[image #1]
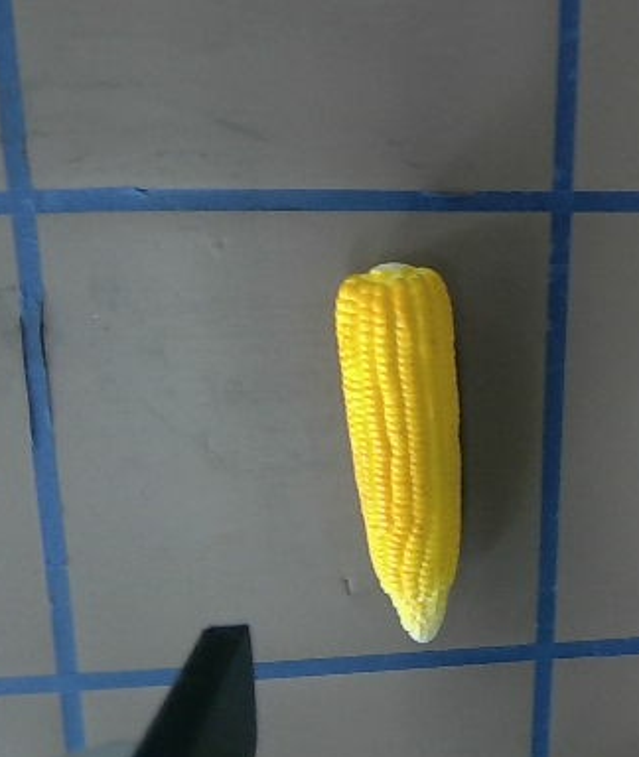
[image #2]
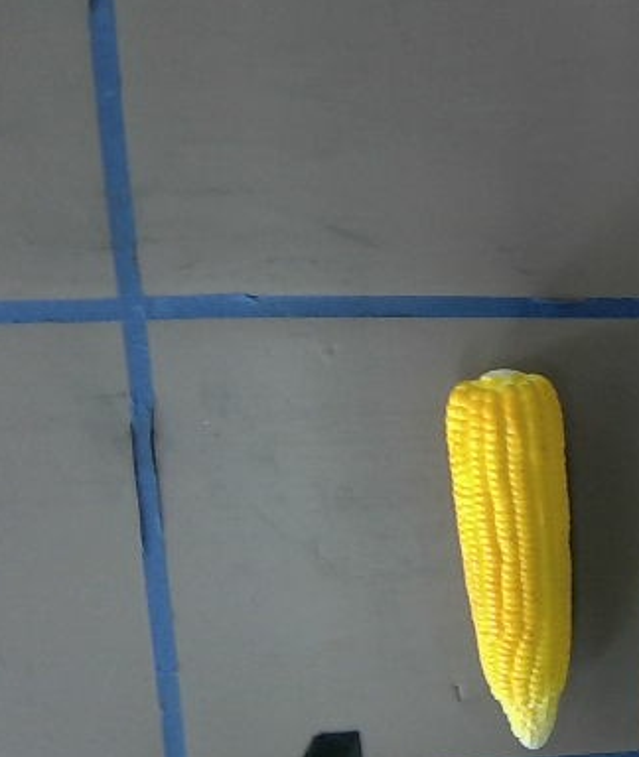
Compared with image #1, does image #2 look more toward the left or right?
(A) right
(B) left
B
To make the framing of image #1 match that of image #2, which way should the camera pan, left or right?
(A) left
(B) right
A
